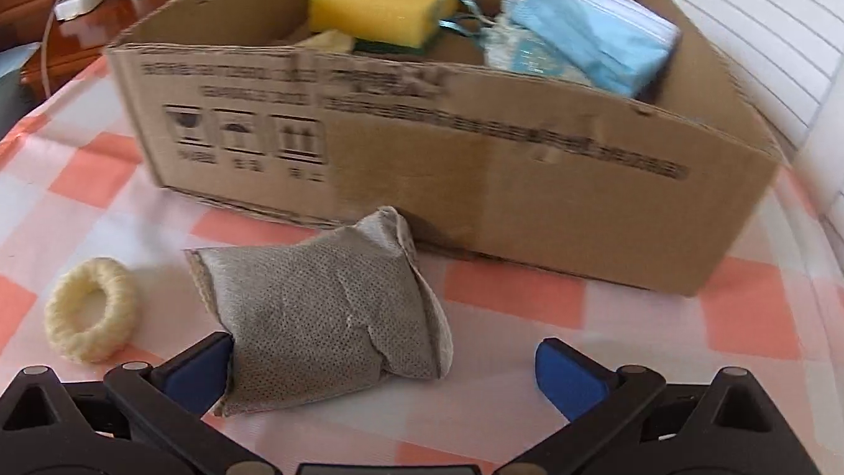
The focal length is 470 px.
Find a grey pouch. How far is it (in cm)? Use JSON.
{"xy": [329, 315], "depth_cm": 14.0}
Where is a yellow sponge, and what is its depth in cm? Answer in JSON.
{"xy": [398, 9], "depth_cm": 23.5}
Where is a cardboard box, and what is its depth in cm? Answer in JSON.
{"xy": [550, 175], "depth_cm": 13.6}
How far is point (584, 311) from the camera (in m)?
0.162
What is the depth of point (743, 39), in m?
0.312
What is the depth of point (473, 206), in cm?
15.5
